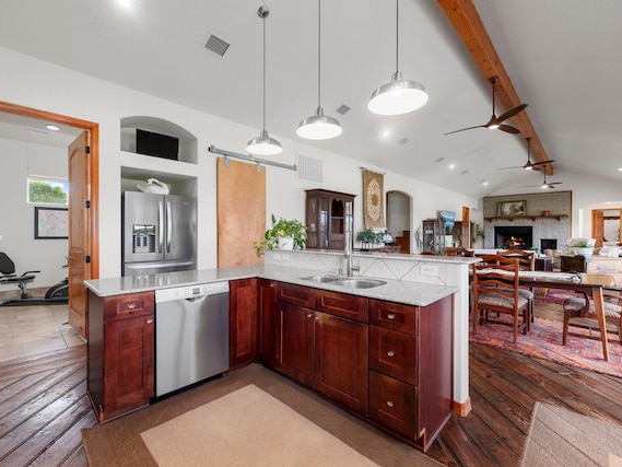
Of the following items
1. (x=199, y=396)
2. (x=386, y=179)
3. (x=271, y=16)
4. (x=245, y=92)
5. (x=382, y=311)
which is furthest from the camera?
(x=386, y=179)

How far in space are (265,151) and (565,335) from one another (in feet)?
12.5

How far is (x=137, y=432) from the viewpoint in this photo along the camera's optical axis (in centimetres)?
181

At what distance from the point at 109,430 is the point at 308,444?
4.23 ft

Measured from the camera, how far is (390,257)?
2.45 meters

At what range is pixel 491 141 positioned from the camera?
752 centimetres

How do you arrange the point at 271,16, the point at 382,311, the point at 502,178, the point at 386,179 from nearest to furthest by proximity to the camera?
the point at 382,311 → the point at 271,16 → the point at 386,179 → the point at 502,178

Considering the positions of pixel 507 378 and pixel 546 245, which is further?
pixel 546 245

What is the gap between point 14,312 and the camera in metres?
4.26

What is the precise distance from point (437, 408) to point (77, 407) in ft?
8.32

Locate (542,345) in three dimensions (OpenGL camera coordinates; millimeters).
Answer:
(2594, -1251, -3362)

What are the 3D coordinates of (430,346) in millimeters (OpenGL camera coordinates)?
(712, -677, -1772)

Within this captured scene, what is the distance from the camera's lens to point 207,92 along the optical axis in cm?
372

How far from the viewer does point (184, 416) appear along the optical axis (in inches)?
78.2

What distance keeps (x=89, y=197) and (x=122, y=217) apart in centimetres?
40

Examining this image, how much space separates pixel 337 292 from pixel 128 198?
2.85 m

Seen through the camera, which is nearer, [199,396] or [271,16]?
[199,396]

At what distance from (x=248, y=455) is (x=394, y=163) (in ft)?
22.8

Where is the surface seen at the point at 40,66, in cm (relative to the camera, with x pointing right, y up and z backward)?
(-275, 170, -283)

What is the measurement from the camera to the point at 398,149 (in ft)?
21.7

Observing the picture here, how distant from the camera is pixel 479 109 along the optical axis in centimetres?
557

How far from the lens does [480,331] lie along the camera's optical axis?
149 inches

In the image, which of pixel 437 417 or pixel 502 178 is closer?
pixel 437 417
